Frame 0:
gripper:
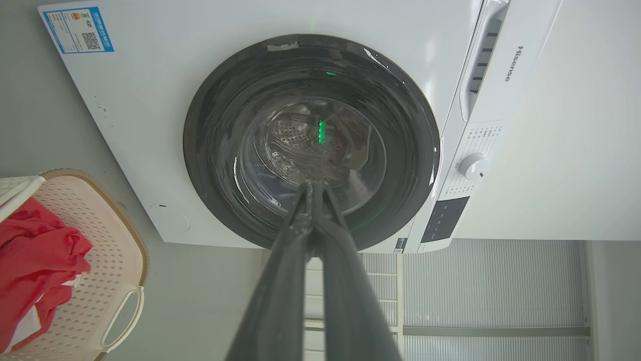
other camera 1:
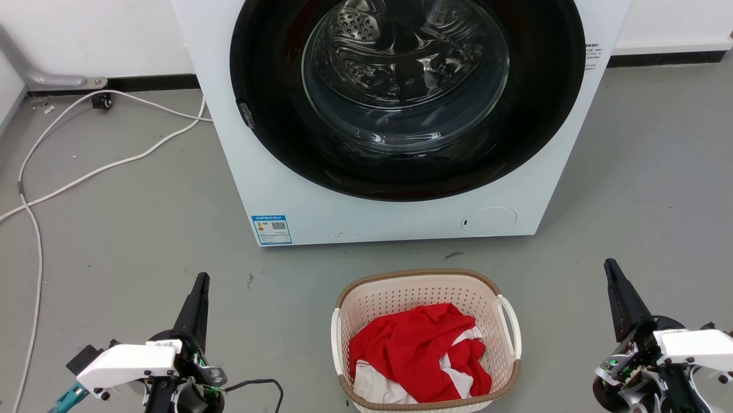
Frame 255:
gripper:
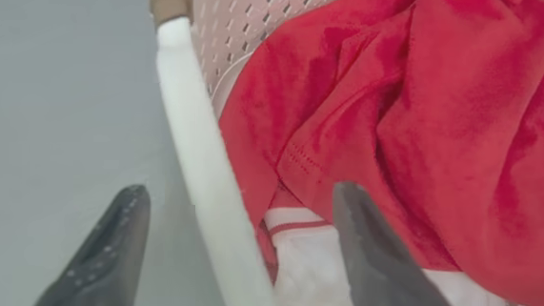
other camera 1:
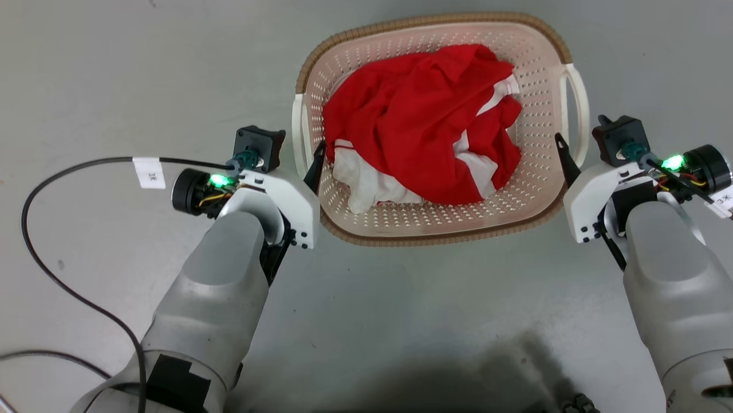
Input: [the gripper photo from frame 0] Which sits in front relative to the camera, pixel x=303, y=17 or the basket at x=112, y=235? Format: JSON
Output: {"result": "pixel x=303, y=17"}
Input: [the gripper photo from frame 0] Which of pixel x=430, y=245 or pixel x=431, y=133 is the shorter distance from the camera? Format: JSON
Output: {"result": "pixel x=431, y=133"}
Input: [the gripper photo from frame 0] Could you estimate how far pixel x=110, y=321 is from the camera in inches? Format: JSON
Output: {"result_in": 17}
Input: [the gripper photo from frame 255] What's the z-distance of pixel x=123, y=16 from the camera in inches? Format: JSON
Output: {"result_in": 12}
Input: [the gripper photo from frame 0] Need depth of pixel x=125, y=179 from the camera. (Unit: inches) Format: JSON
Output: {"result_in": 25}
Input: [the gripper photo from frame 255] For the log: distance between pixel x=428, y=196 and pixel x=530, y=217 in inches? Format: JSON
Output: {"result_in": 2}
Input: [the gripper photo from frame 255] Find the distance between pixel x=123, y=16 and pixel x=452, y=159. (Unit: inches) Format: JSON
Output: {"result_in": 9}
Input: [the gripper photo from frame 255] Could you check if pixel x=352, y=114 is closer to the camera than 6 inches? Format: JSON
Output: {"result": false}
